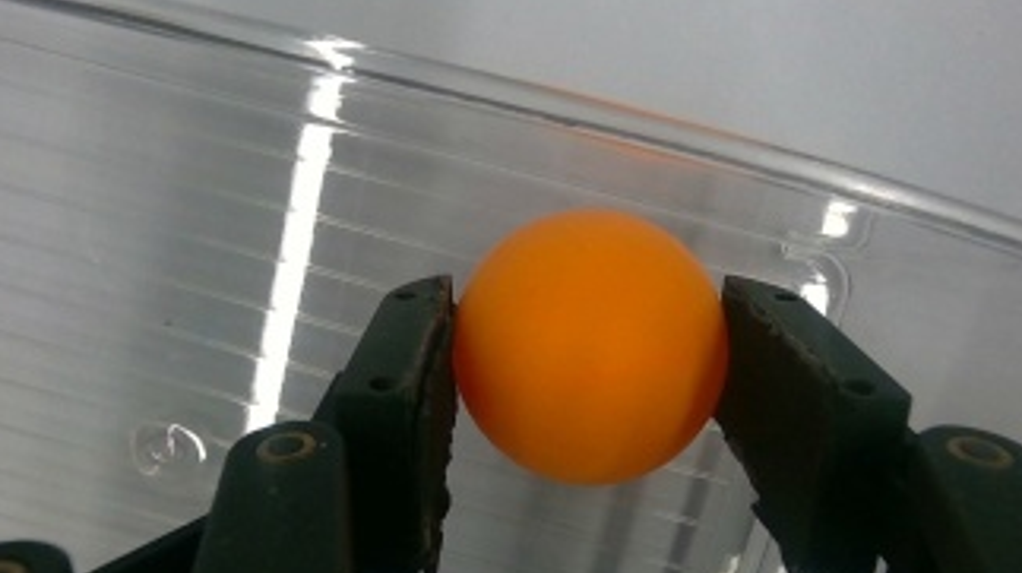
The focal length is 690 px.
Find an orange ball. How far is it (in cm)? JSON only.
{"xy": [590, 343], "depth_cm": 7.8}
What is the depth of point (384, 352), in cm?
7.9
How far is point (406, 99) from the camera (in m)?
0.139
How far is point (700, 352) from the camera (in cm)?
8.4
